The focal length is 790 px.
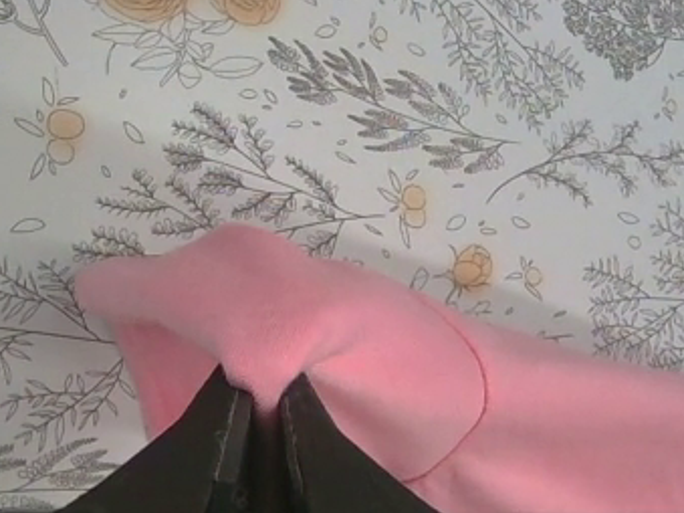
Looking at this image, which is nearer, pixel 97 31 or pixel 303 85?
pixel 97 31

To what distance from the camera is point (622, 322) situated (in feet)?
1.179

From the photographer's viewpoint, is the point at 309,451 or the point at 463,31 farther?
the point at 463,31

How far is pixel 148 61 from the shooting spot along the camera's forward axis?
0.290 meters

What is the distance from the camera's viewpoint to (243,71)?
0.995 ft

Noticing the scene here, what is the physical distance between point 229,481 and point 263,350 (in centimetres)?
3.8

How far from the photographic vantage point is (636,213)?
366 millimetres

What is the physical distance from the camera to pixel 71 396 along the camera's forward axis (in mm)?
271

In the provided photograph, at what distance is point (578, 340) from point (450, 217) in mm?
79

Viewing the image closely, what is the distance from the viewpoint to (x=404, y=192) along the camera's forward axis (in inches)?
12.78

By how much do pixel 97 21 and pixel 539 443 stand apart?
225 mm

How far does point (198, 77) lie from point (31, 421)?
0.139m

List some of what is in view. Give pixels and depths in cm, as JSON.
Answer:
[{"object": "pink cloth", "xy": [527, 415], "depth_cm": 29.7}]

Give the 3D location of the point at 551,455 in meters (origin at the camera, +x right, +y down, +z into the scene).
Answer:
(0.078, 0.074, 0.301)

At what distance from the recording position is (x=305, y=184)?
309 mm

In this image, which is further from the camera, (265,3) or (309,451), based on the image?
(265,3)

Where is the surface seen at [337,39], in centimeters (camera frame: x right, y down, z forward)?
(-0.2, -8.6, 31.9)

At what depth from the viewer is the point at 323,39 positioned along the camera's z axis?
31.7 centimetres
